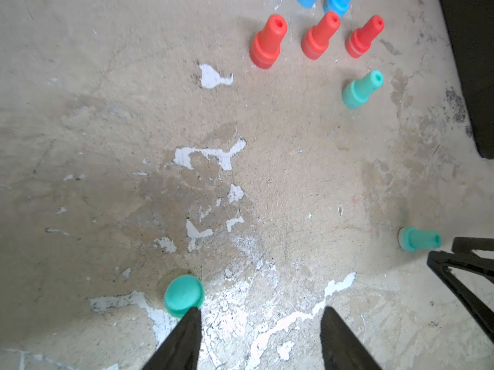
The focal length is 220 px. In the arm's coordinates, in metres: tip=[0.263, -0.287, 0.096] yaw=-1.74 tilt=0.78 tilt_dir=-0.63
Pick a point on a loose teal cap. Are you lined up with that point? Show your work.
Loose teal cap: pixel (184, 295)
Going straight down, the gripper lands at: (219, 287)
Offset right in the image ≈ -0.026 m
Offset up in the image ≈ -0.002 m
Image right, in the arm's axes = (cos(yaw), sin(yaw)) = (cos(-1.74), sin(-1.74)) = (-0.168, -0.986)
Image up, in the arm's axes = (-sin(yaw), cos(yaw)) = (0.986, -0.168)
Move = offset right × image right + offset up × image up = -0.026 × (-0.168, -0.986) + (-0.002) × (0.986, -0.168) = (0.002, 0.026) m
Target = tip + move = (0.263, -0.287) + (0.002, 0.026) = (0.265, -0.261) m
Distance to move = √(0.002² + 0.026²) = 0.026 m
Lined up (within 0.02 m)? 0.026 ≥ 0.02, so no
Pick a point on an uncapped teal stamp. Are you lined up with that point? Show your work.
Uncapped teal stamp: pixel (417, 239)
Going straight down, the gripper lands at: (219, 287)
Offset right in the image ≈ 0.205 m
Offset up in the image ≈ 0.035 m
Image right, in the arm's axes = (cos(yaw), sin(yaw)) = (cos(-1.74), sin(-1.74)) = (-0.168, -0.986)
Image up, in the arm's axes = (-sin(yaw), cos(yaw)) = (0.986, -0.168)
Move = offset right × image right + offset up × image up = 0.205 × (-0.168, -0.986) + 0.035 × (0.986, -0.168) = (0.000, -0.208) m
Target = tip + move = (0.263, -0.287) + (0.000, -0.208) = (0.263, -0.495) m
Distance to move = √(0.000² + (-0.208)²) = 0.208 m
Lined up (within 0.02 m)? 0.208 ≥ 0.02, so no
